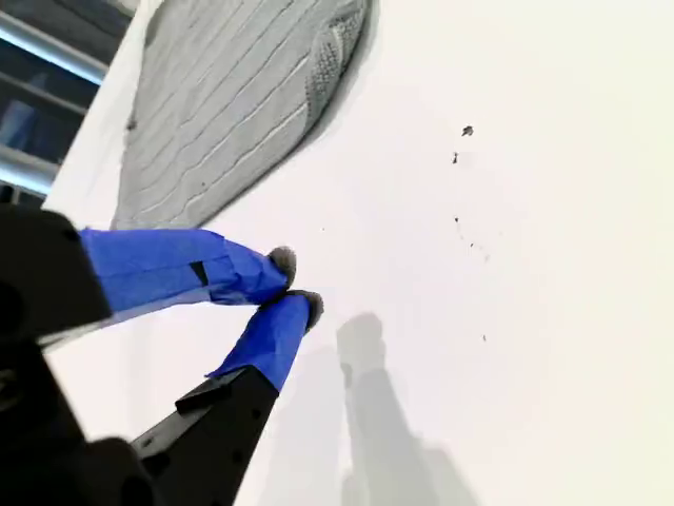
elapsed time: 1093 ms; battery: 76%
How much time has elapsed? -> The elapsed time is 1093 ms.
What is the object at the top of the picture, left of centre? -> It is a grey cloth with ribbed lines across it.
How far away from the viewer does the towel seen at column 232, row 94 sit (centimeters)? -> 29.7 cm
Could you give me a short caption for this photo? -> Blue-tipped gripper above a white tabletop beside a grey cloth.
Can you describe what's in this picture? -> A black robot gripper with blue-wrapped fingers hovers over a white surface marked with a few dark specks, with a grey ribbed cloth lying nearby.
